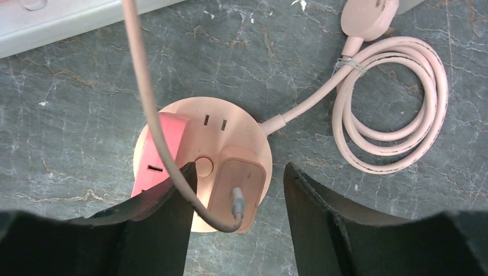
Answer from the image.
Loading items starting from the right side of the image, is the white power strip @ 33,29 loaded after or before the red-pink plug @ 151,175?
(A) after
(B) before
A
If a loop walks image rows from top to bottom, which of the white power strip @ 33,29 or the red-pink plug @ 151,175 does it hit last?
(A) the red-pink plug
(B) the white power strip
A
Suppose the picture is rotated 270 degrees counterclockwise. Is the white power strip @ 33,29 then in the bottom or top half?
(A) bottom
(B) top
B
To reach the red-pink plug @ 151,175 from the image centre, should the gripper move towards or away from the image's left edge?
(A) towards
(B) away from
A
